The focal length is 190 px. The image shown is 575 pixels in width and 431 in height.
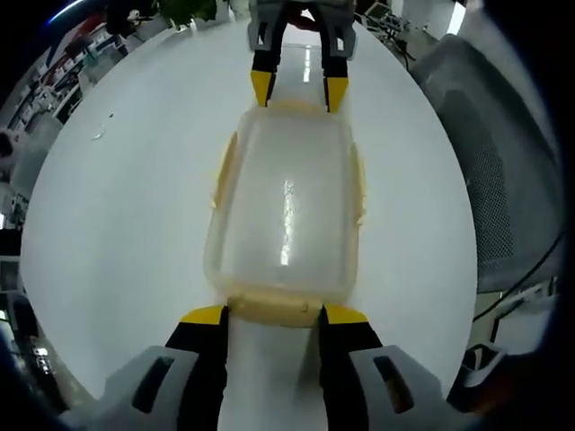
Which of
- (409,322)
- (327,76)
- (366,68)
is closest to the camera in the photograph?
(409,322)

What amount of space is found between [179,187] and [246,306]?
124 millimetres

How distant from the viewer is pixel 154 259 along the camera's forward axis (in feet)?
0.455

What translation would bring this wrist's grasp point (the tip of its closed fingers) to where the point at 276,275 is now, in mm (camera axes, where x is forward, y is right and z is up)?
(4, -3, 10)

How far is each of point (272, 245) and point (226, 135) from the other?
0.122 meters

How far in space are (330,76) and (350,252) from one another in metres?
0.160

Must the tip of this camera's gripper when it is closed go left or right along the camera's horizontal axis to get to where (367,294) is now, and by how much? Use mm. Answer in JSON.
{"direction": "right", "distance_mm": 66}

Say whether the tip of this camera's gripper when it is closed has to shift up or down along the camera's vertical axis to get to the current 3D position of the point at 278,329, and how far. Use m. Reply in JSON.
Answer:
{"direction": "down", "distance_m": 0.030}

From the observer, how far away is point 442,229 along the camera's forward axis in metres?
0.136

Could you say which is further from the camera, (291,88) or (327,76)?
(291,88)

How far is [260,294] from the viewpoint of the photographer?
11.4 cm

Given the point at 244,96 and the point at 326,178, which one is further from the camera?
the point at 244,96

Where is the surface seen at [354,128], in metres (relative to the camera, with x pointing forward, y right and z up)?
(0.173, 0.074, 0.092)

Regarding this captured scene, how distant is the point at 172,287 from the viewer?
131 mm

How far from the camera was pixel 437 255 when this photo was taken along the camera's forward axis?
5.09 inches

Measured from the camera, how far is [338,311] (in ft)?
0.310

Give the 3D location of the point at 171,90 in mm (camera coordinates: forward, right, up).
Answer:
(224, -189, 214)

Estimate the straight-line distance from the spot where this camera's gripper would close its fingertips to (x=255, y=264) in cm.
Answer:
2.6

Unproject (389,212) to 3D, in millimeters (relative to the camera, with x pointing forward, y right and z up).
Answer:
(144, 90, 5)

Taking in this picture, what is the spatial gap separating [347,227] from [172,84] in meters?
0.354

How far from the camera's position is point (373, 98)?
0.630 ft

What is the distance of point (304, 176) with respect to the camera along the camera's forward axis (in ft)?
0.505

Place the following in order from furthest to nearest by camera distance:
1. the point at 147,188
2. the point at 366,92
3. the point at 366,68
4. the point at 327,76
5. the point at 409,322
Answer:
the point at 366,68 > the point at 366,92 > the point at 147,188 > the point at 327,76 > the point at 409,322

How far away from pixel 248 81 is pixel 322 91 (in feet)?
0.333

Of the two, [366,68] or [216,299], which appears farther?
[366,68]

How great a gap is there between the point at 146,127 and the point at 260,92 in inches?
6.94

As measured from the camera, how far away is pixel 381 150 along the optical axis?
0.538 ft
